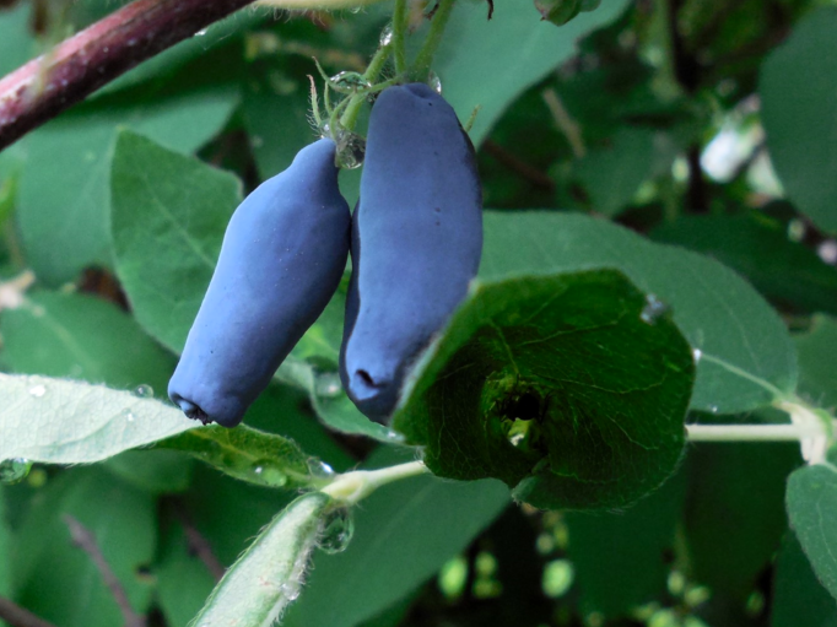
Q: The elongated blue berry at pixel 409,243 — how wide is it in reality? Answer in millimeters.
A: 8mm.
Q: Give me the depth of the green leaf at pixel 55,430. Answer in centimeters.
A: 9.8cm.
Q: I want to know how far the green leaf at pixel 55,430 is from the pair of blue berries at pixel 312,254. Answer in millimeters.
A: 23mm.
